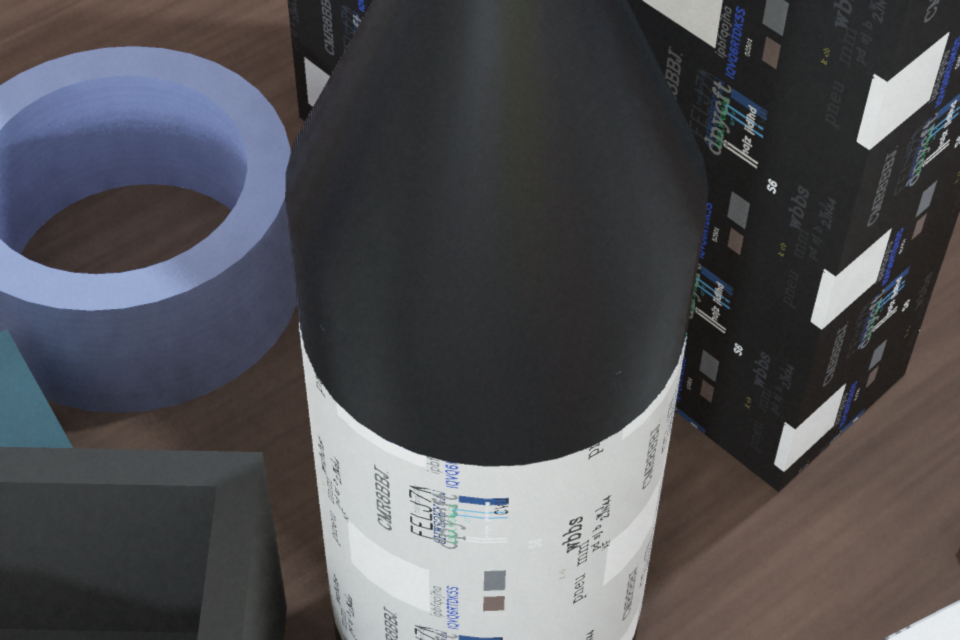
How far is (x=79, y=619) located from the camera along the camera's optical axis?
1.524 ft

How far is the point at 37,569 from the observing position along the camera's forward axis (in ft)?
1.457

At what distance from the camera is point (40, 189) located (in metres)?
0.548

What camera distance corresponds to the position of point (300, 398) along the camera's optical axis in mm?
519

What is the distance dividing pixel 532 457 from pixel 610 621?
85 mm

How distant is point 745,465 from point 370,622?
15.0cm

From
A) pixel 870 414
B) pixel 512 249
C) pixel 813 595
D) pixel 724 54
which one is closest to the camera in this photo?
pixel 512 249

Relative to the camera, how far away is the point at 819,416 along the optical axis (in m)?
0.485

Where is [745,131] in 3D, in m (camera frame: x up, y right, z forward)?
(0.044, 0.062, 0.418)

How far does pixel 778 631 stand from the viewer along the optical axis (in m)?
0.474

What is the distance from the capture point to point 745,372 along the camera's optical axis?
47.7cm

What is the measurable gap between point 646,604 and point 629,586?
8.7 centimetres

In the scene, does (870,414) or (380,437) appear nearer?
(380,437)

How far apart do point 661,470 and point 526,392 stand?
0.239ft

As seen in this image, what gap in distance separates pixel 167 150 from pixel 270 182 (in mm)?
64

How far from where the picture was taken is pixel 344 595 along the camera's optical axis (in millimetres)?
402

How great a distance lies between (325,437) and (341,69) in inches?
3.32

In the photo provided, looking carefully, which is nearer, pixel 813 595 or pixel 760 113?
pixel 760 113

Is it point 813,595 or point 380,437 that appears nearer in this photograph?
point 380,437

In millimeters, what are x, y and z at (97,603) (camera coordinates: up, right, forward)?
(-72, -98, 457)

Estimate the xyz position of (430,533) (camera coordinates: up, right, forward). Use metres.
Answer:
(-0.042, -0.010, 0.349)

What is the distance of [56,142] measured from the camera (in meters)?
0.541

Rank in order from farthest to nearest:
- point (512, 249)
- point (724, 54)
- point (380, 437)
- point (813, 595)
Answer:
point (813, 595) → point (724, 54) → point (380, 437) → point (512, 249)
